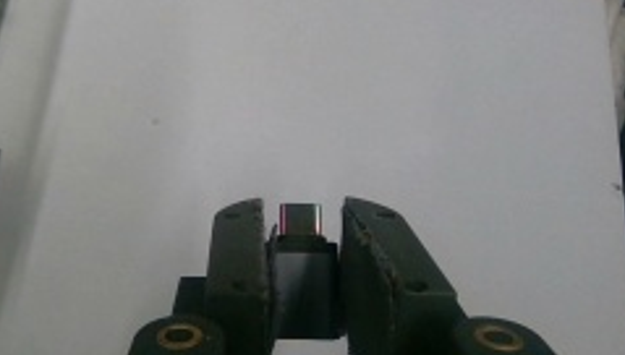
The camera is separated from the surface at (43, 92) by 160 mm.
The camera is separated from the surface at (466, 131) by 168 mm.
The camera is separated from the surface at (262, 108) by 165 mm.
